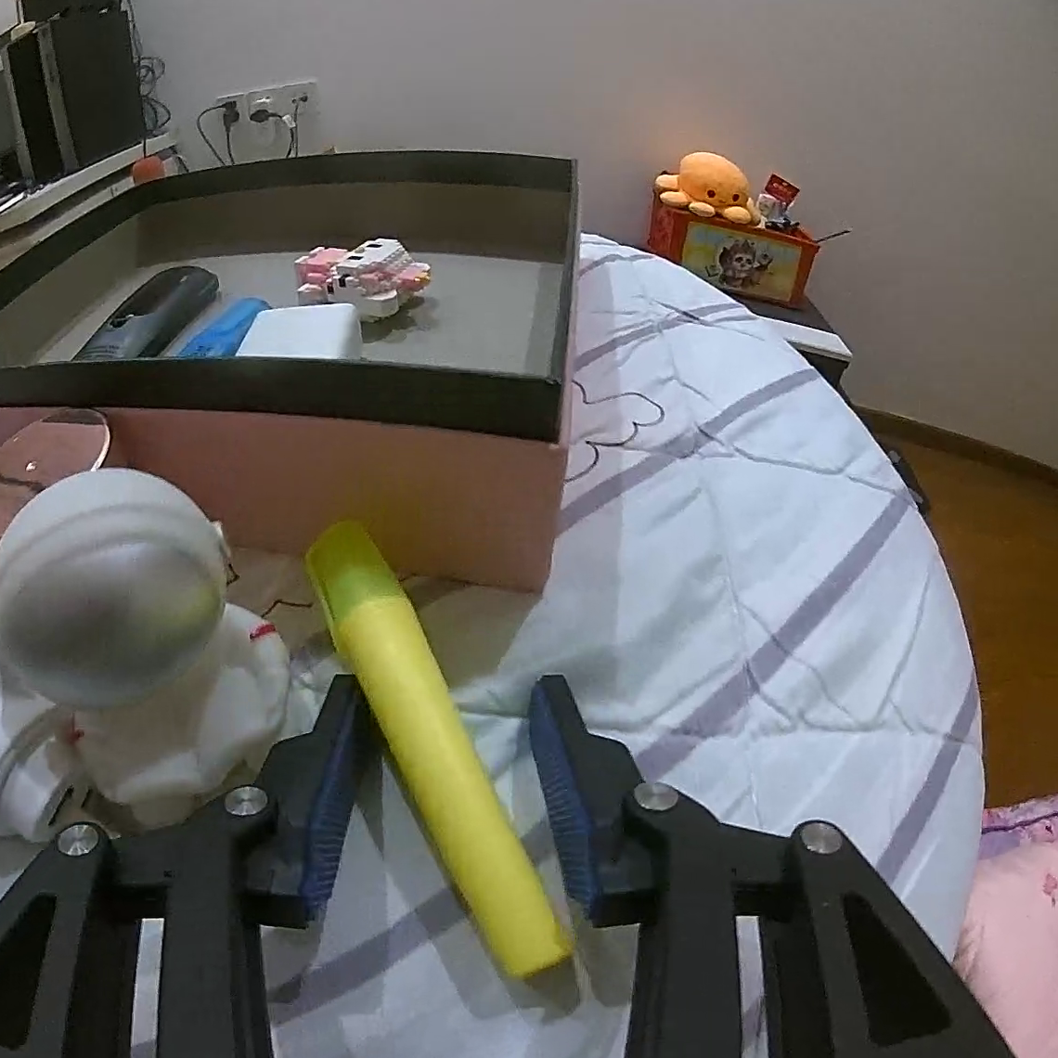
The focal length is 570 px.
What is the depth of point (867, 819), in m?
0.092
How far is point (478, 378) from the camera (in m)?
0.102
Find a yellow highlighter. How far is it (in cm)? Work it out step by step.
Location: (370, 616)
Edges: (398, 767), (467, 733)
Size in the image = sqrt((467 - 398)**2 + (767 - 733)**2) = 77 px
Actual size ~ 1.4 cm
Depth = focal length * actual size / size in the image = 570 * 1.4 / 77 = 10.4 cm
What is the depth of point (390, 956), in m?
0.085
